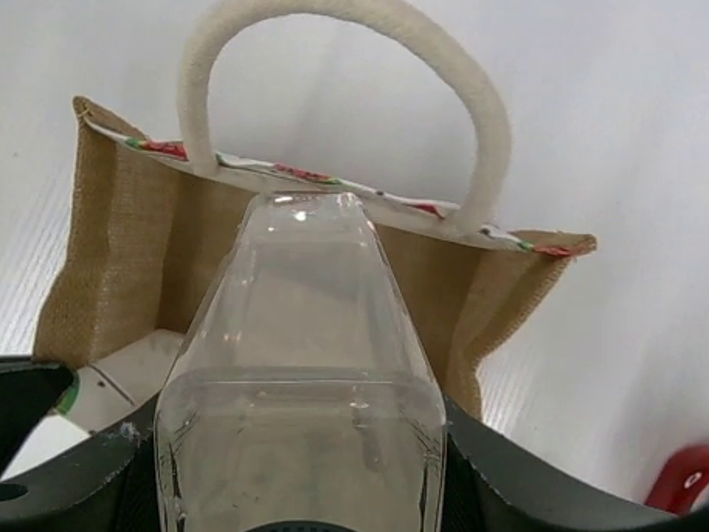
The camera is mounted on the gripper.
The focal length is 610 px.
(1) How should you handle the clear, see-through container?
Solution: Grip it gently but firmly so that its thin-looking walls aren't crushed and it doesn't slip.
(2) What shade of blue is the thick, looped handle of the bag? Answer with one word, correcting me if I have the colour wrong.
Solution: Cream
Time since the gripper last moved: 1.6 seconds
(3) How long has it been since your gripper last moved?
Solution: 1.6 seconds
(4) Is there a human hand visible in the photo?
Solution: No, no human hand is visible.
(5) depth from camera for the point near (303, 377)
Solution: 9.7 cm
